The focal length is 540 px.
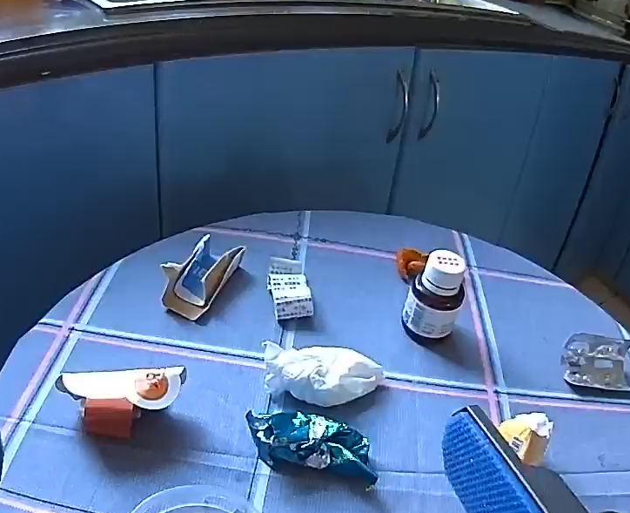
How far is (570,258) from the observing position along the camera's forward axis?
1453 mm

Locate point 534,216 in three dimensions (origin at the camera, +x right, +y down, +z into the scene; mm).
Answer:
(516, -94, 1180)

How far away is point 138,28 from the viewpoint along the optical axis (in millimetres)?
489

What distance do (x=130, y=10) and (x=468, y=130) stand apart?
0.574 m

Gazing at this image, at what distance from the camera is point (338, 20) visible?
61.5cm

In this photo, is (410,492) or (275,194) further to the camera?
(275,194)

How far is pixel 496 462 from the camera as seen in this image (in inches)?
3.73

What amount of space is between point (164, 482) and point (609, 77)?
123.2 centimetres

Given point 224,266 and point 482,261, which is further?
point 482,261

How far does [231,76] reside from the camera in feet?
1.876

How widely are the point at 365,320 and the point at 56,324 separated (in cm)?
25.2

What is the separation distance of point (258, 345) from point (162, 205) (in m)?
0.281

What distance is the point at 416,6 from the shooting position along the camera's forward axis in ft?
2.373

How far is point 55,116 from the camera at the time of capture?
0.479m

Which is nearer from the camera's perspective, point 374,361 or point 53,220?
point 374,361

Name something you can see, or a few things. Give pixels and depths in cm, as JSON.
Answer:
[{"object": "teal wrapper", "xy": [311, 445], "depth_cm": 31.0}]

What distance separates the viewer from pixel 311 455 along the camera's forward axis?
1.029ft

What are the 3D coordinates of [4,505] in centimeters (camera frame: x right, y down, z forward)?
(-18.0, 15.1, 25.8)
